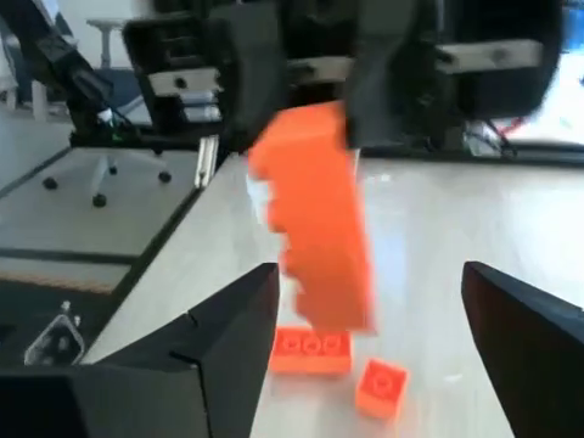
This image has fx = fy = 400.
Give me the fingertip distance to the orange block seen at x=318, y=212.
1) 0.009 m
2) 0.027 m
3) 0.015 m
2) 0.027 m
